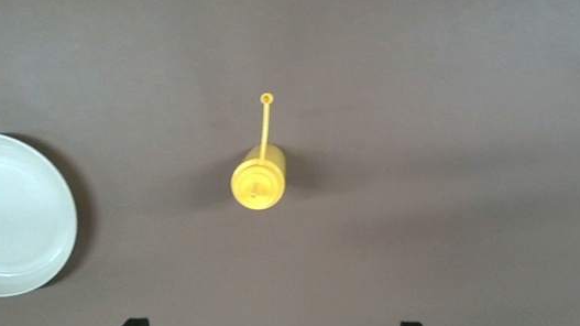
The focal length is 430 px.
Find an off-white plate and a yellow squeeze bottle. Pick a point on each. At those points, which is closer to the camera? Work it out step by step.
Off-white plate: at (13, 209), depth: about 51.2 cm
Yellow squeeze bottle: at (258, 184), depth: about 37.3 cm
Compare the depths: 37.3 < 51.2
Answer: yellow squeeze bottle
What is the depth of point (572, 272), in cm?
57.3
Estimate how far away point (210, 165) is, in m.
0.52
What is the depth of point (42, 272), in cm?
51.7
